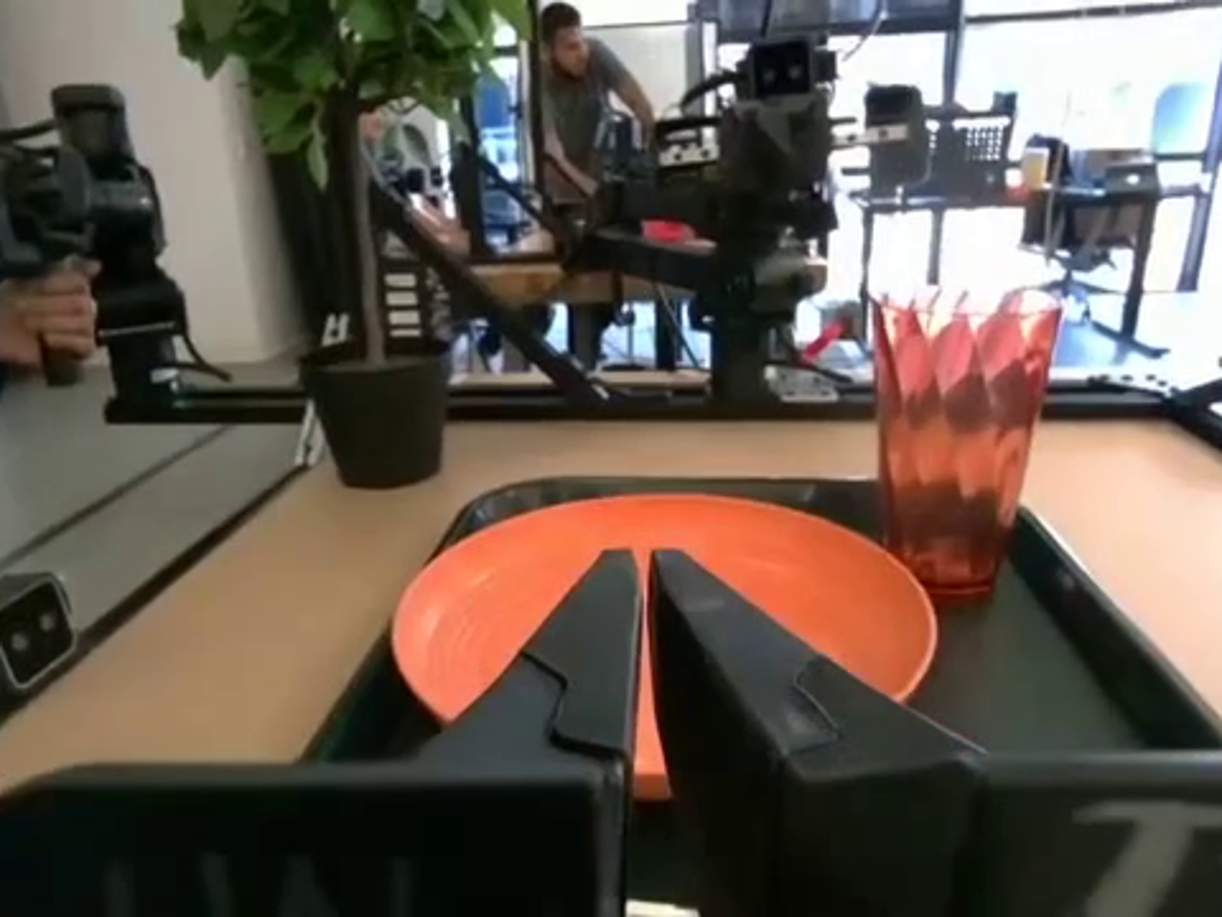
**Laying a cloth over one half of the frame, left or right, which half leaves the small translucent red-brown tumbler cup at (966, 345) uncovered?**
left

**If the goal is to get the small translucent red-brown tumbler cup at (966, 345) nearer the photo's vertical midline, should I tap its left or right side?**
right

